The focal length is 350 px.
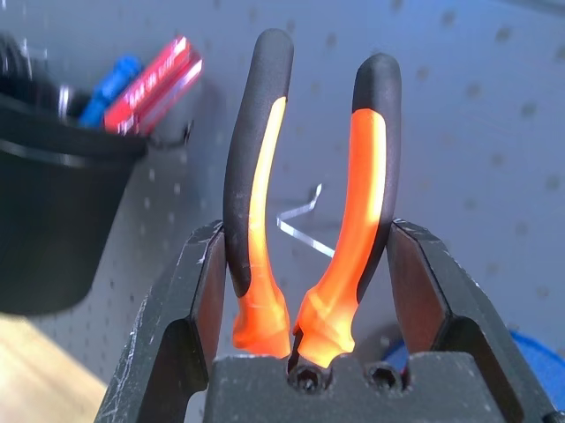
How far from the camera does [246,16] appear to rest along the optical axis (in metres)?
0.20

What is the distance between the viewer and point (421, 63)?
16.8cm

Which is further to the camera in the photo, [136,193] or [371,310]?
[136,193]

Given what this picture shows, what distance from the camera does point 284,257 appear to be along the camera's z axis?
22.8cm

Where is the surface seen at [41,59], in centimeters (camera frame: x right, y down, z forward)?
(-18.9, -12.0, 27.7)

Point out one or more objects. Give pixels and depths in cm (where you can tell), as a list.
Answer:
- empty wire hook [305,237]
- orange-and-black pliers [257,203]: 11.6 cm

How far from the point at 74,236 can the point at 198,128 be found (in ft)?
0.33

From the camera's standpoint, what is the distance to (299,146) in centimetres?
20.5

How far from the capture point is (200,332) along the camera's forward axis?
87 millimetres

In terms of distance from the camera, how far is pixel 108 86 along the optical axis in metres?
0.20

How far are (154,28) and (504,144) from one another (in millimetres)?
215

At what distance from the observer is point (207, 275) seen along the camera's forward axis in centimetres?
9.6

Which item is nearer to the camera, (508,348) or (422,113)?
(508,348)

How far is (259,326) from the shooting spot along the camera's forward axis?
0.12 meters

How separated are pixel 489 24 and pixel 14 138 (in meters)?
0.21

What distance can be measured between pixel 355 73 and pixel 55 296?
20.3 cm

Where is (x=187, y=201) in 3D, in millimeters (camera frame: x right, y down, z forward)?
(-65, -6, 251)

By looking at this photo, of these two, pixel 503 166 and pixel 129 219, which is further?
pixel 129 219
